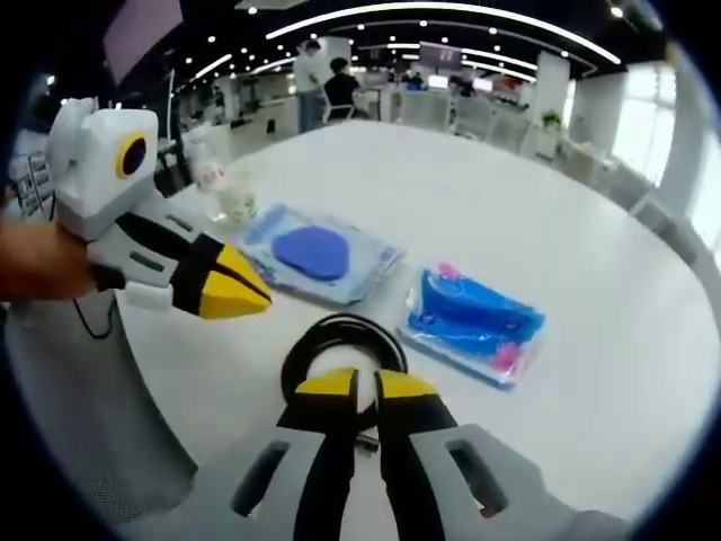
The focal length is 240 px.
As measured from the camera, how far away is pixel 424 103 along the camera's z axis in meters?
1.895

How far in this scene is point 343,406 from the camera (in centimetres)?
7.5

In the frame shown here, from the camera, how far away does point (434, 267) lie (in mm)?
289

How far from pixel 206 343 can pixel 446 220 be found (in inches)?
14.85

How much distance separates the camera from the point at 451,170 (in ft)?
1.774

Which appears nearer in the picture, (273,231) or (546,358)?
(546,358)

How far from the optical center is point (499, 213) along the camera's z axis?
1.291 ft

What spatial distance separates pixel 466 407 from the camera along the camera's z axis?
0.541 feet

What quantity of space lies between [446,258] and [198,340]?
31.7cm

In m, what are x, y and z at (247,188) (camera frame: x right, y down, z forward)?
(-0.179, -0.118, 0.320)

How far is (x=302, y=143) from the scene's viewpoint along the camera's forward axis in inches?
29.02

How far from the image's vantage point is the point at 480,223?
363mm

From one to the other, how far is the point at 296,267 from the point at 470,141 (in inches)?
36.10

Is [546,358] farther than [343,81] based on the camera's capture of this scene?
No

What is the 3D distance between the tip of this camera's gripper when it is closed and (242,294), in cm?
9.5

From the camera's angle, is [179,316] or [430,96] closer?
[179,316]

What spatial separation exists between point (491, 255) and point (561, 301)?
125 millimetres

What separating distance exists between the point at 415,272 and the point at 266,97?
566.3cm

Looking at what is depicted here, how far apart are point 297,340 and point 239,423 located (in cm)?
10.0

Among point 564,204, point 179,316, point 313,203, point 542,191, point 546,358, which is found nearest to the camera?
point 546,358

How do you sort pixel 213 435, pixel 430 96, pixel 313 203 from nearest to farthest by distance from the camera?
1. pixel 213 435
2. pixel 313 203
3. pixel 430 96

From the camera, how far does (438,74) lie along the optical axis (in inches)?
90.44

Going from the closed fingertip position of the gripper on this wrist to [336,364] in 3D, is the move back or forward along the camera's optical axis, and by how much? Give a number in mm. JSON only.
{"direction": "forward", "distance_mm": 73}

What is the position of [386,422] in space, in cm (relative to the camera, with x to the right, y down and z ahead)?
(0.7, 4.7, 6.1)

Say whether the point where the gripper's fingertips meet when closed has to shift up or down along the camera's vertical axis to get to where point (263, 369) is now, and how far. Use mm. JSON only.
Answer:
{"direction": "down", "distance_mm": 40}

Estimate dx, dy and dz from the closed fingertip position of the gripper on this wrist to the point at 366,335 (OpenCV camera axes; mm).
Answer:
(-10, 8, 85)

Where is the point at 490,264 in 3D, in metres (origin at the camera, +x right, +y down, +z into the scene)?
(0.170, -0.003, 0.293)
